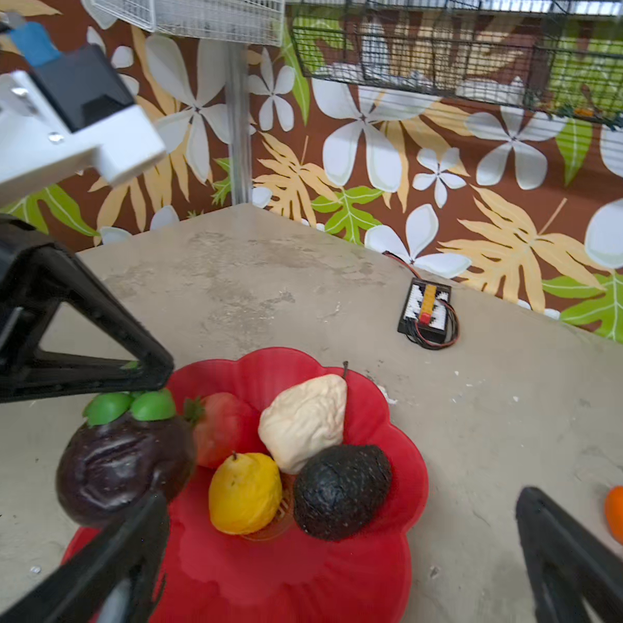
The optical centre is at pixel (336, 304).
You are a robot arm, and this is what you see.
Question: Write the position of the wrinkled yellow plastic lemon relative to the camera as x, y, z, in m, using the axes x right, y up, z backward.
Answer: (-0.068, -0.120, -0.253)

